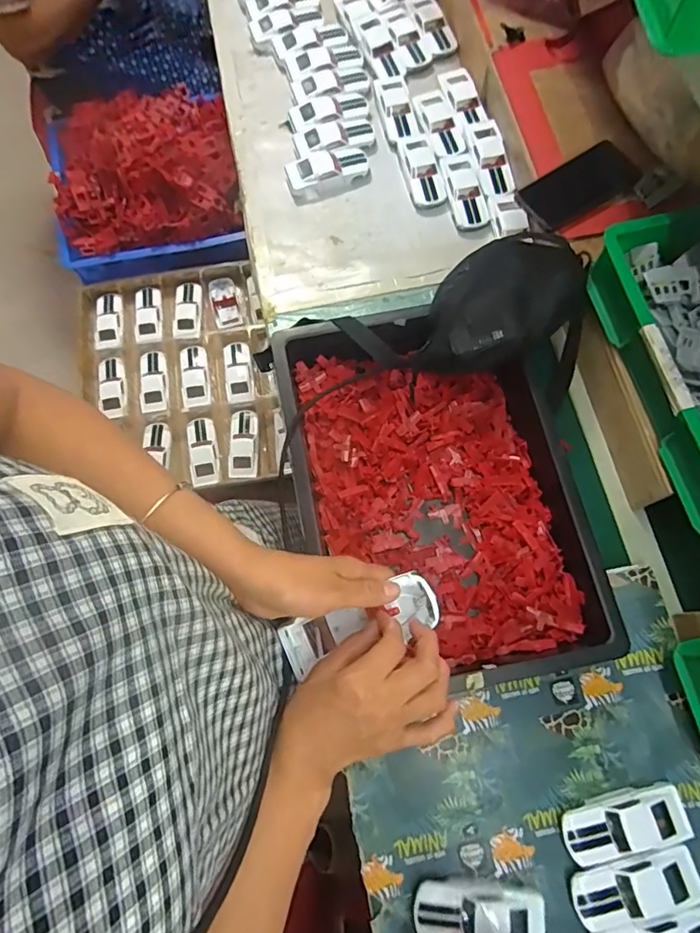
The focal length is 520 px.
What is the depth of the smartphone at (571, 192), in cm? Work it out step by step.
Edges: (530, 218), (630, 160)
Physical size across the line of sight ≈ 15.5 cm
Size in pixels = sqrt((630 - 530)^2 + (218 - 160)^2) = 116 px
Depth = focal length * physical size / size in pixels = 520 * 15.5 / 116 = 69.5 cm
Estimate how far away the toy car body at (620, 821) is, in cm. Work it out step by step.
Edges: (563, 840), (684, 807)
Physical size across the line of sight ≈ 13.3 cm
Size in pixels = sqrt((684 - 563)^2 + (840 - 807)^2) = 125 px
Depth = focal length * physical size / size in pixels = 520 * 13.3 / 125 = 55.3 cm
